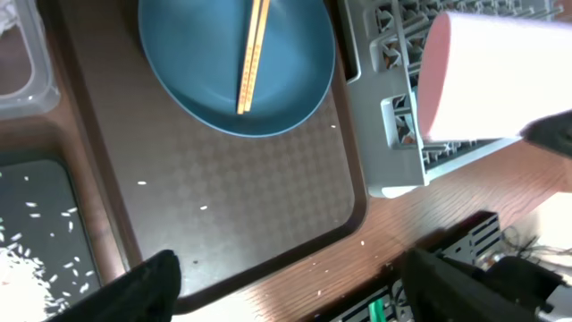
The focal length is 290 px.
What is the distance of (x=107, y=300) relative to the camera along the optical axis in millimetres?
63

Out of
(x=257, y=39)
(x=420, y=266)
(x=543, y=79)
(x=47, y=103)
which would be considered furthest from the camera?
(x=257, y=39)

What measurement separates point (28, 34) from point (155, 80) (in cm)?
10.3

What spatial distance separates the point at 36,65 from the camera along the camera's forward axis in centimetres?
18.1

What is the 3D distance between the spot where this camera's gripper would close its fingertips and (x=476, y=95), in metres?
0.13

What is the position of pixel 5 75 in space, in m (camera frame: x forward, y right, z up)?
(0.238, -0.234, 0.071)

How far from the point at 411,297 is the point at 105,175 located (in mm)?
278

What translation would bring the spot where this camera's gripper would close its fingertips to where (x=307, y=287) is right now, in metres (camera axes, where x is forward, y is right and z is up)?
(0.285, 0.026, -0.132)

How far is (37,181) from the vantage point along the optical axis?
0.25 m

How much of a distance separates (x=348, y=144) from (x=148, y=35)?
26.5cm

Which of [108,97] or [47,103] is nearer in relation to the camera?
[47,103]

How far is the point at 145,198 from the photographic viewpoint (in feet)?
0.94

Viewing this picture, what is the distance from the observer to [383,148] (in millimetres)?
370

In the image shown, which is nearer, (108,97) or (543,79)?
(543,79)

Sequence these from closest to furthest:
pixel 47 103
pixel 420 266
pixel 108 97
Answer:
pixel 420 266 → pixel 47 103 → pixel 108 97

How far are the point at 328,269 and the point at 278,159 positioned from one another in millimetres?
168

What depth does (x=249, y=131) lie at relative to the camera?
29.9cm

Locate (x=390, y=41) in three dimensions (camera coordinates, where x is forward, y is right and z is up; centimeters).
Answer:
(34.0, 12.0, 14.1)

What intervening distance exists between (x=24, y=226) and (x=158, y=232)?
0.11m

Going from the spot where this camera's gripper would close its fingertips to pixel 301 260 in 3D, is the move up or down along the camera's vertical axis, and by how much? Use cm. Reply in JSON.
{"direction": "down", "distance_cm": 8.7}

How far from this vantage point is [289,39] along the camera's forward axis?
35.2 centimetres

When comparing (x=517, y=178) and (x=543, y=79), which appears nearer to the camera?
(x=543, y=79)

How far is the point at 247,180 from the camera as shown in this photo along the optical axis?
33.6 cm

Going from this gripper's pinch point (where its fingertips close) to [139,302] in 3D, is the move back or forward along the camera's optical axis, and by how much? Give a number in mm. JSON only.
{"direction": "back", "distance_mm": 22}

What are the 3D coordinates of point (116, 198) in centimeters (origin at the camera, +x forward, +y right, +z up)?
(27.4, -16.3, -3.5)

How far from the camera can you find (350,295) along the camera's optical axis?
0.41 m

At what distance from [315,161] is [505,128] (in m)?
0.24
